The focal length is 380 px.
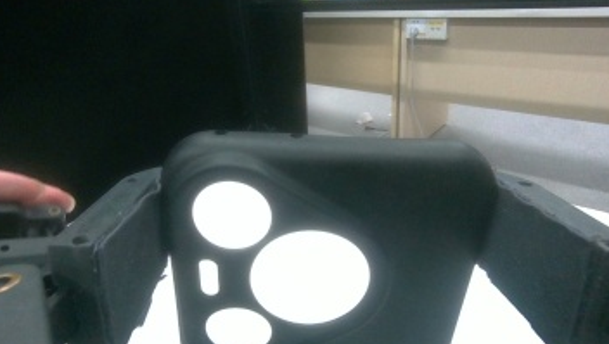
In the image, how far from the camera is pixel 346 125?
2.338 m

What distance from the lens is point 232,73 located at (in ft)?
5.032

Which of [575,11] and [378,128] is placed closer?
[575,11]

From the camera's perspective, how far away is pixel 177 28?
1.281 m

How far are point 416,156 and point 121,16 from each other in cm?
127.6

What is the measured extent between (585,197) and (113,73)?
1.756m

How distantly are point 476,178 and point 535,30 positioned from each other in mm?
1532

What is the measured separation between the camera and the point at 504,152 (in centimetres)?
187.9

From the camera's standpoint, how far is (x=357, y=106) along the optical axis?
243.4 cm

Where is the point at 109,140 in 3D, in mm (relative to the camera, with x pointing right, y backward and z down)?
(-622, -1169, -99)

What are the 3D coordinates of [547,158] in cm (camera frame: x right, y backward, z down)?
(113.4, -180.2, -6.6)

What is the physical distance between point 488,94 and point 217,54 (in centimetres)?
108.4

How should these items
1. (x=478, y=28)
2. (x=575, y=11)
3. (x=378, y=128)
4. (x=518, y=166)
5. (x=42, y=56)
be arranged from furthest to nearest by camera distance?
(x=378, y=128)
(x=518, y=166)
(x=478, y=28)
(x=575, y=11)
(x=42, y=56)

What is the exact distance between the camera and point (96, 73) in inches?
42.80

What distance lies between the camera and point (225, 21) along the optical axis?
4.719 feet

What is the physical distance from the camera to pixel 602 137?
1933 millimetres

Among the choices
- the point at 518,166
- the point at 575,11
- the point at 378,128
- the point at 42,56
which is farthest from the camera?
the point at 378,128

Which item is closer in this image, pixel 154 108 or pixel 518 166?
pixel 154 108

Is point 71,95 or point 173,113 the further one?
point 173,113

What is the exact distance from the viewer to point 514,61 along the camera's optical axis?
1404mm

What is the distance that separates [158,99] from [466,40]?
117.4 centimetres

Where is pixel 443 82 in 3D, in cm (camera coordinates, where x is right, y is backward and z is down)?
(58.1, -158.9, -37.7)

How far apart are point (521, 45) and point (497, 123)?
0.880 meters
